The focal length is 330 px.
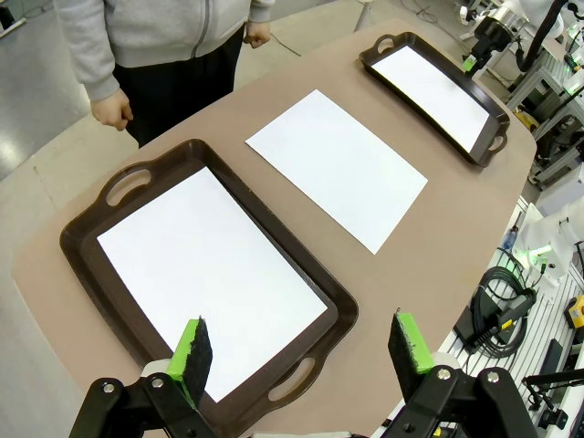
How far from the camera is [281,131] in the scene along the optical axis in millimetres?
588

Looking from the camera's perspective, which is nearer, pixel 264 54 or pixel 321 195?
pixel 321 195

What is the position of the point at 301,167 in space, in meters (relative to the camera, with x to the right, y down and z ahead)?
(0.018, -0.097, 0.567)

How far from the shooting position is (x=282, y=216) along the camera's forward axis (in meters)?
0.52

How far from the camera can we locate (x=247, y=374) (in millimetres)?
417

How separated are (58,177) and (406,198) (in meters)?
1.58

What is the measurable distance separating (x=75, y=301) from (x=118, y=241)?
0.380 ft

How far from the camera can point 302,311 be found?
468 millimetres

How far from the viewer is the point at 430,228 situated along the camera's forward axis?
22.63 inches

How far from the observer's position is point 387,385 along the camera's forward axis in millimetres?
452

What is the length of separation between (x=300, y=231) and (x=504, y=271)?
1.932ft

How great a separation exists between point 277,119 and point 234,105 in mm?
88

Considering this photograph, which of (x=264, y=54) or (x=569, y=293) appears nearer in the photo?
(x=569, y=293)

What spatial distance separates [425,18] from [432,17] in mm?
130

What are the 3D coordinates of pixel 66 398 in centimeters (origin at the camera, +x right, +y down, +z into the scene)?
(-92.6, 72.1, 98.8)

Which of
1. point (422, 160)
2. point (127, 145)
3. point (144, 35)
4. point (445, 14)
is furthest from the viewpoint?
point (445, 14)

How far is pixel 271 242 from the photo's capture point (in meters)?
0.50

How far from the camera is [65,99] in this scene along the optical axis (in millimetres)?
1521

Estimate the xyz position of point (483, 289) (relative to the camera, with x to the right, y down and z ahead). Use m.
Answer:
(0.465, 0.161, 0.694)

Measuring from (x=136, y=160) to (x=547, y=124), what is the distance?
7.397ft

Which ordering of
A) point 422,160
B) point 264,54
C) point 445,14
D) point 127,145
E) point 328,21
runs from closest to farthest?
point 422,160
point 127,145
point 264,54
point 328,21
point 445,14

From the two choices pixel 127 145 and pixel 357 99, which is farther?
pixel 127 145

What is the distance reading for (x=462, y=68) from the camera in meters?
0.78
